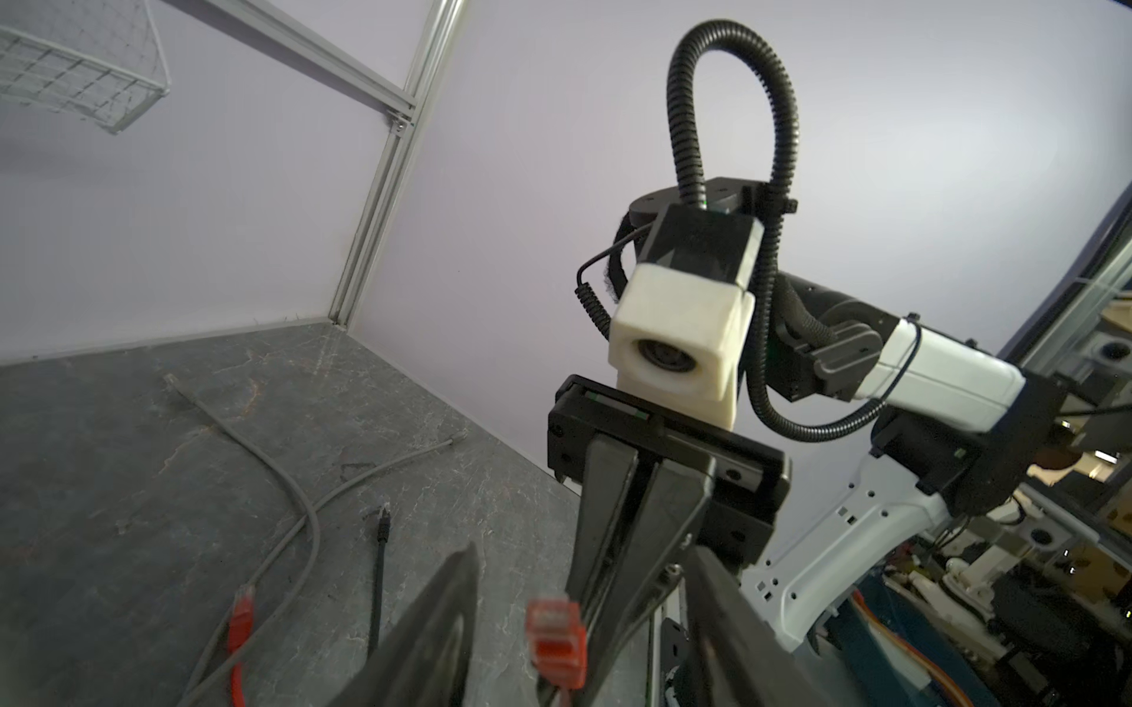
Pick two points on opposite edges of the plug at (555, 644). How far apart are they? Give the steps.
Real span ≈ 1.4 cm
Endpoints: (529, 644), (586, 644)
Span in the image = 586 - 529 = 57 px
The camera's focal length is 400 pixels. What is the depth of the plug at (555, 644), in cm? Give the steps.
Distance from the camera = focal length * real span / span in the image = 400 * 1.4 / 57 = 9.8 cm
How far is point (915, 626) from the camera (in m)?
0.76
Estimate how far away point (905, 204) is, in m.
0.59
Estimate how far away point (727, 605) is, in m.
0.07
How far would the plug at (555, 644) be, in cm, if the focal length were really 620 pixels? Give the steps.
Distance from the camera = focal length * real span / span in the image = 620 * 1.4 / 57 = 15.2 cm
